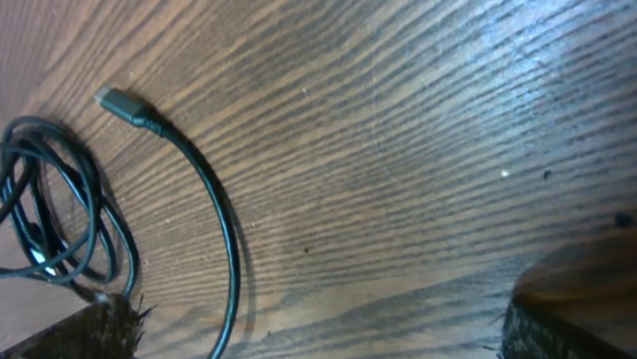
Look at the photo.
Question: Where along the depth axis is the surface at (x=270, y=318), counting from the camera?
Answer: 16.1 cm

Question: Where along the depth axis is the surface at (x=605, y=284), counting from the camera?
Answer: 8.4 cm

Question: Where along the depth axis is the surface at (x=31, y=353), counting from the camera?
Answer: 6.3 cm

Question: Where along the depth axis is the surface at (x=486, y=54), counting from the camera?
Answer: 8.7 cm

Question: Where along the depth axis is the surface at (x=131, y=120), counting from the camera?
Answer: 16.7 cm

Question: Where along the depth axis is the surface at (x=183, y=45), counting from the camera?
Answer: 15.0 cm

